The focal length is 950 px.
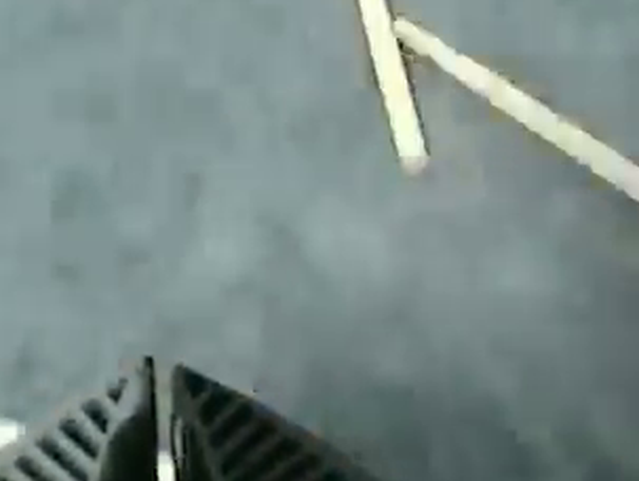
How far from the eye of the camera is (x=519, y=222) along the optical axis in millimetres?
188

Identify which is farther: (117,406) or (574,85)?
(574,85)

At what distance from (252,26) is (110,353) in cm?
7.7

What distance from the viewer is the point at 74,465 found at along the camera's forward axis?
102 mm

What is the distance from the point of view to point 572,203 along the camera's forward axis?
0.621 feet

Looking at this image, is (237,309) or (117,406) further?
(237,309)

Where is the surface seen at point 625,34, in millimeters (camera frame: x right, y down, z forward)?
(64, -43, 204)

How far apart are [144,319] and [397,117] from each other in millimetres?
65

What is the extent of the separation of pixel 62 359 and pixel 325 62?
8.2cm

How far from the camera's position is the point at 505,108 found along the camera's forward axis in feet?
0.645

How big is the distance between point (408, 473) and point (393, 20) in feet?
0.313

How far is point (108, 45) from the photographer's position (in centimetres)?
20.4

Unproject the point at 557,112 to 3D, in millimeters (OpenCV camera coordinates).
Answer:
(48, -26, 197)

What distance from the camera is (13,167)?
0.635 ft

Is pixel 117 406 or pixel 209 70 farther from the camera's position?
pixel 209 70

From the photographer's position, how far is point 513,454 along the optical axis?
171 millimetres

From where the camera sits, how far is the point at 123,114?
0.198 meters

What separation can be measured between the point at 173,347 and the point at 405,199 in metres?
0.054

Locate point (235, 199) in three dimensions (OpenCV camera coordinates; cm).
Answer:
(-1.7, -0.8, 19.0)

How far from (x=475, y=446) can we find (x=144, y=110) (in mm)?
94

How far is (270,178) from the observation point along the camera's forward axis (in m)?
0.192
